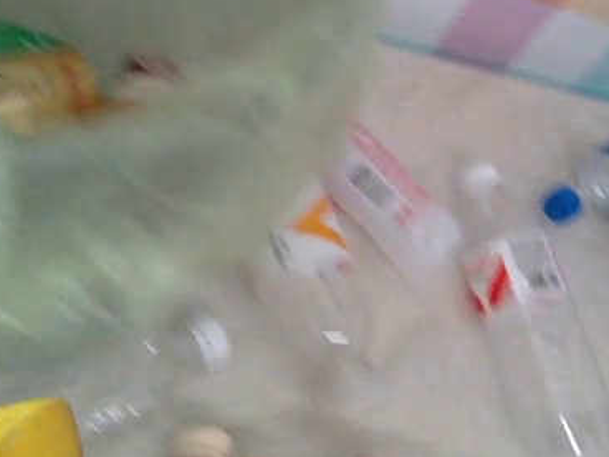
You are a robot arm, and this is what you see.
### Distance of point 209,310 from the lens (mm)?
Approx. 445 millimetres

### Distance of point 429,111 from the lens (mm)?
Approx. 584 millimetres

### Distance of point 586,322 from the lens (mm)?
Approx. 535 millimetres

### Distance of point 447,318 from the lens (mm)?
Approx. 496 millimetres

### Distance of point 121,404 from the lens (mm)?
Approx. 405 millimetres

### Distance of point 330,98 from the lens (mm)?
Approx. 206 millimetres

